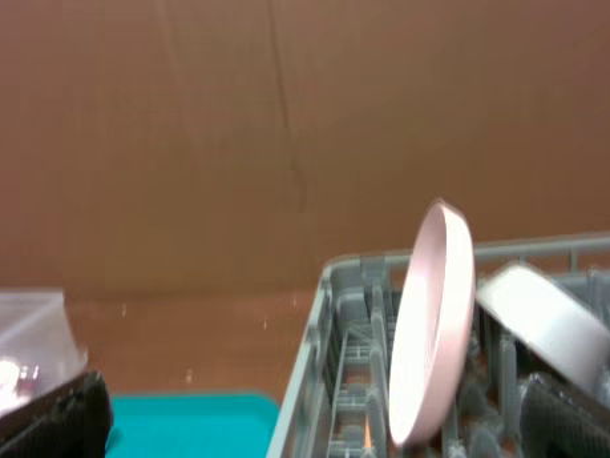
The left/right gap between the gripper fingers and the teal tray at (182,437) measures 13 centimetres to the left.
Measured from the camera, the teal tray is 42 centimetres away.
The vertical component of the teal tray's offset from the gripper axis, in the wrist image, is 28 centimetres down.
